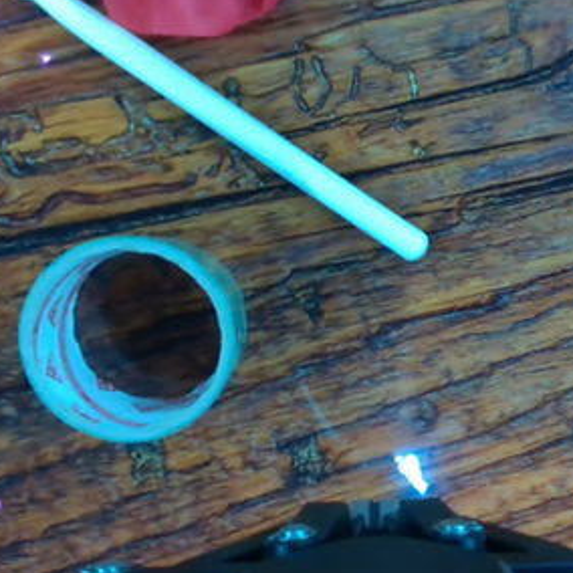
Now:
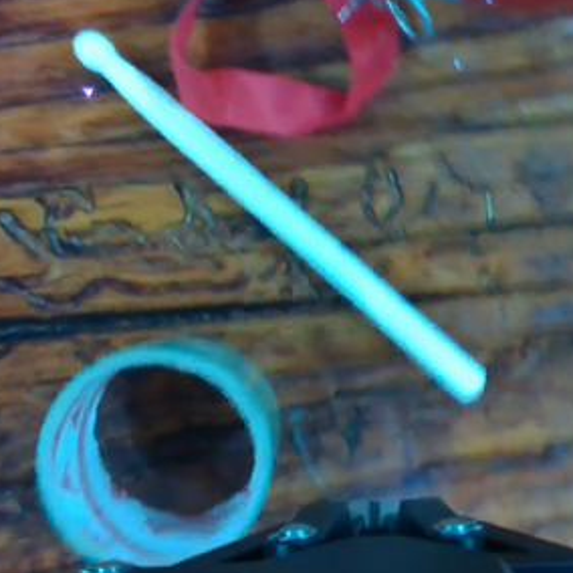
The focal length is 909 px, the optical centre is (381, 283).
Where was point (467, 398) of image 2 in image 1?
[413, 262]
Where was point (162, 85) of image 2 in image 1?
[90, 4]
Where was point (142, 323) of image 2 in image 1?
[101, 230]
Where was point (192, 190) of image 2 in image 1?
[132, 100]
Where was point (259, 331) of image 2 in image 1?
[213, 225]
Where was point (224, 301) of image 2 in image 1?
[176, 200]
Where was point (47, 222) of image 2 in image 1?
[1, 146]
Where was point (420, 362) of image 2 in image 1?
[366, 233]
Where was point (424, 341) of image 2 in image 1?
[367, 215]
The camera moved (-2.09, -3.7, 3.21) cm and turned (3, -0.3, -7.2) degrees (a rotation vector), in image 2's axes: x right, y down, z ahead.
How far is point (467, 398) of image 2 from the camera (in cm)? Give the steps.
In image 1: (413, 262)
Lens distortion: small
Without the rotation = (413, 262) rotated by (-3, 0.3, 7.2) degrees = (417, 314)
Disparity in y = 314 - 398 = -84 px
Pixels from centre = 314 - 283 = 31 px
Depth = (focal length × move down - pixels from centre × move ahead) / disparity = (909 × (-3.7) - 31 × 3.21) / (-84) = (-3363.3 - 99.51) / (-84) = -3462.81 / (-84) = 41.2 cm
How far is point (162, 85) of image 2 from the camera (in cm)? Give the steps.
In image 1: (90, 4)
Lens distortion: small
Without the rotation = (90, 4) rotated by (-3, 0.3, 7.2) degrees = (133, 22)
Disparity in y = 22 - 85 = -63 px
Pixels from centre = 22 - 283 = -261 px
Depth = (focal length × move down - pixels from centre × move ahead) / disparity = (909 × (-3.7) - (-261) × 3.21) / (-63) = (-3363.3 - (-837.81)) / (-63) = -2525.49 / (-63) = 40.1 cm
